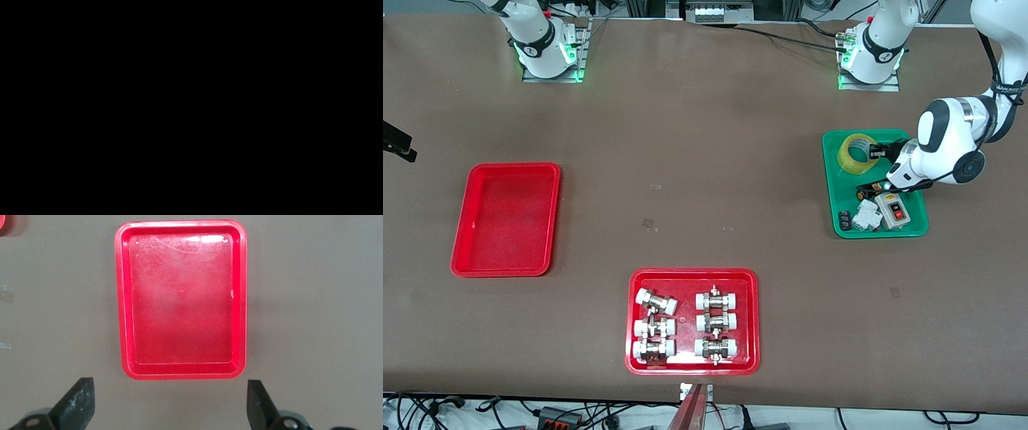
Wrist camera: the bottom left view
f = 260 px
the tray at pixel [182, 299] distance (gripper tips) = 406 mm
